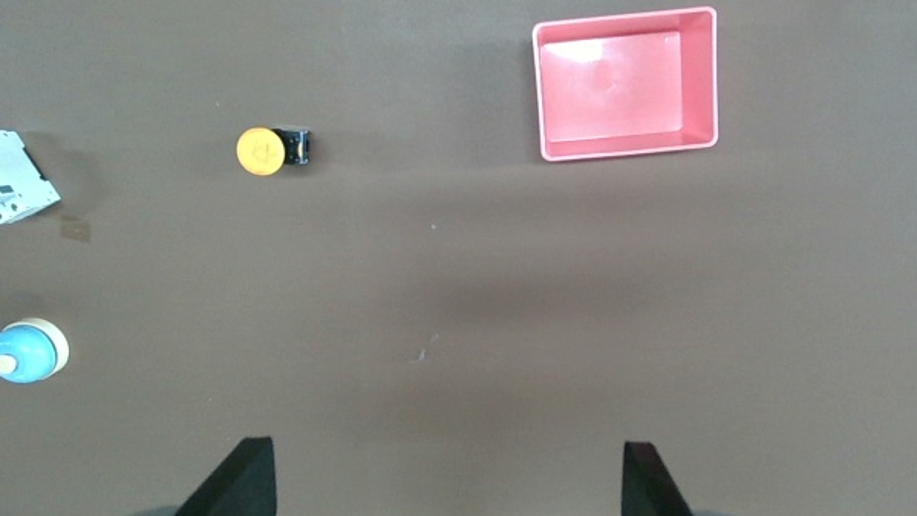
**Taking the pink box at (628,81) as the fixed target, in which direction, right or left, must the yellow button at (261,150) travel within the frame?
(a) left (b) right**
(b)

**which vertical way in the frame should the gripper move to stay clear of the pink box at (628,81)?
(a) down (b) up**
(a)

